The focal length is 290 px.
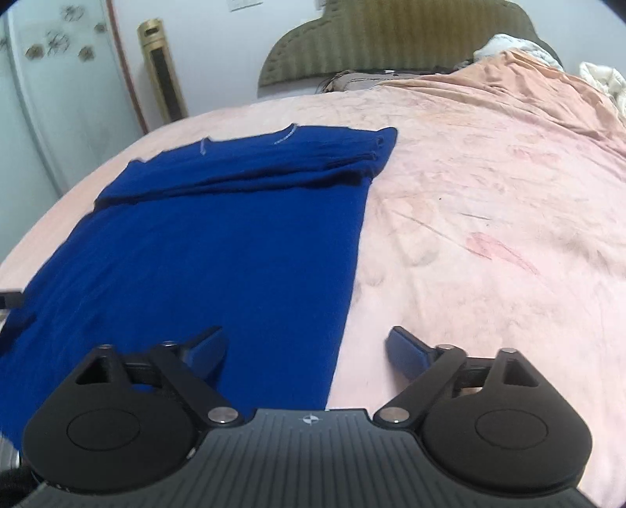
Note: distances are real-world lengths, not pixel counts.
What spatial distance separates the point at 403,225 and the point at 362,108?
406 mm

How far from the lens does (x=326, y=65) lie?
1.274 metres

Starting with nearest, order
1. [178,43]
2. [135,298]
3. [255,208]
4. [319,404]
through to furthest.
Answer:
1. [319,404]
2. [135,298]
3. [255,208]
4. [178,43]

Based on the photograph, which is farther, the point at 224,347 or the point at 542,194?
the point at 542,194

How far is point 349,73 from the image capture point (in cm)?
127.5

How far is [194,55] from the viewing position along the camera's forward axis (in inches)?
47.39

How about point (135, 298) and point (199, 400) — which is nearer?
point (199, 400)

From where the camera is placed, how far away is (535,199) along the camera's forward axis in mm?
217

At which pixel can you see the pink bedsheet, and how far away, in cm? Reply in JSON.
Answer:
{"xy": [488, 218], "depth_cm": 20.9}

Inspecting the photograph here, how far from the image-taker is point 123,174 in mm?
435

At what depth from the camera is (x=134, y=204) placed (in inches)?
13.79

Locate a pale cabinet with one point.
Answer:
(51, 102)

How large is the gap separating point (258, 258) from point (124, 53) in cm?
182.8

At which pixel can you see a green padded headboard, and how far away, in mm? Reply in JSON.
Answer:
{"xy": [391, 35], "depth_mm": 1147}

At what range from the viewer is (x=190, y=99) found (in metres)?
1.378

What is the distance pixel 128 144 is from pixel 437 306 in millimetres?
1716

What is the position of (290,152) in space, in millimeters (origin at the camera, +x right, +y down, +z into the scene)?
(-26, -137, 346)

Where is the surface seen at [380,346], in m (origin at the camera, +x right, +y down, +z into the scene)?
(0.038, 0.046, 0.150)

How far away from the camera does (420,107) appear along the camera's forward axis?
48.5 centimetres

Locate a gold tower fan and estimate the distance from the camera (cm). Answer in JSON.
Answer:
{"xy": [162, 74], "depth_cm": 104.8}

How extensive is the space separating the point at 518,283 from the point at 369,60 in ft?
5.092
